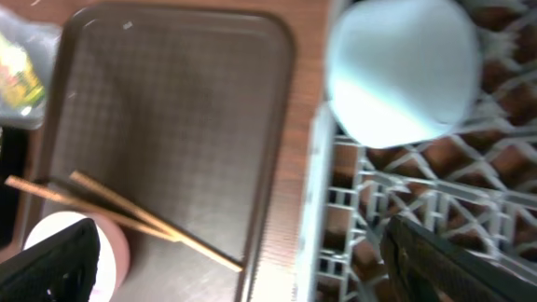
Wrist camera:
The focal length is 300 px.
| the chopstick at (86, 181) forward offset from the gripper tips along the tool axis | 0.25 meters. |
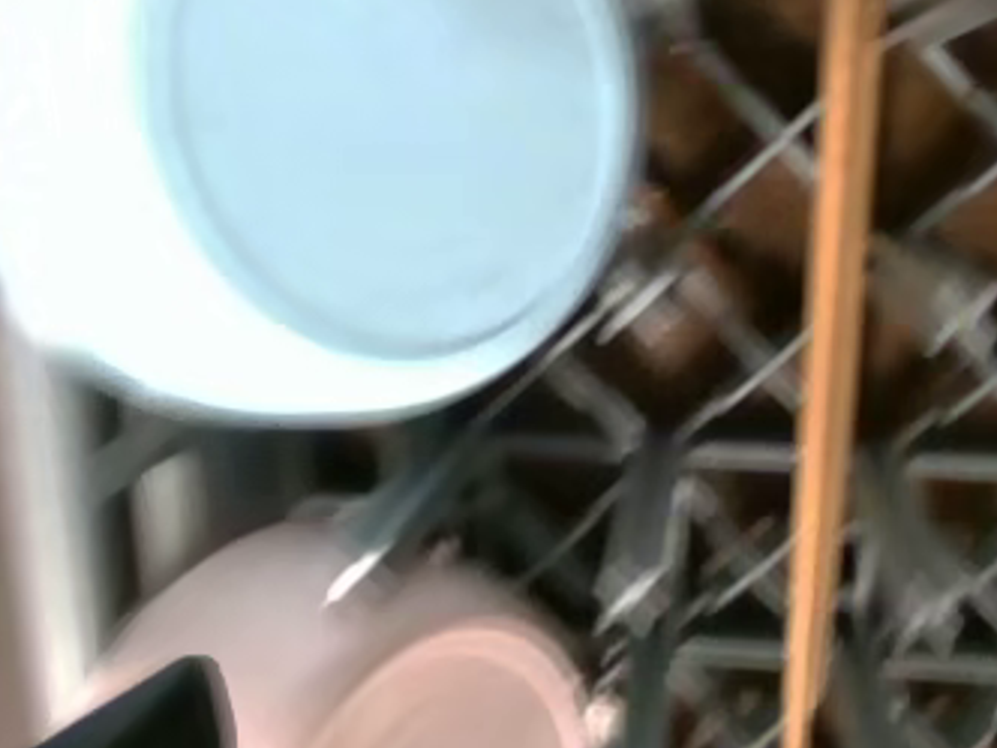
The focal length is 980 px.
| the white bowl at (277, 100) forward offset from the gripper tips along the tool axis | 0.07 meters. |
